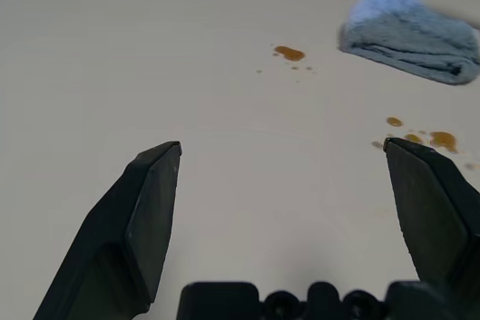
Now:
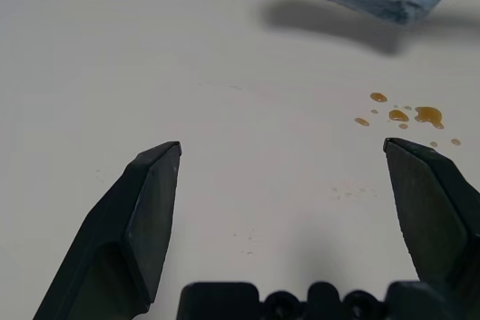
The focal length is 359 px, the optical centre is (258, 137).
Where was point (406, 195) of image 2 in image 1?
on the gripper
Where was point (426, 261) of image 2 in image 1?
on the gripper
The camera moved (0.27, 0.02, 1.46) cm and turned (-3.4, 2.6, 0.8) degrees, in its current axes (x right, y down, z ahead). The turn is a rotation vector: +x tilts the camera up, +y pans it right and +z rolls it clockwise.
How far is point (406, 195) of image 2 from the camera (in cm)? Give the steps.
Same point in image 1: it moves with the camera, so can't triangulate
Estimated depth ≈ 10.8 cm
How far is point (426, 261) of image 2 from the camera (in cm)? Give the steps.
Same point in image 1: it moves with the camera, so can't triangulate
Estimated depth ≈ 9.2 cm
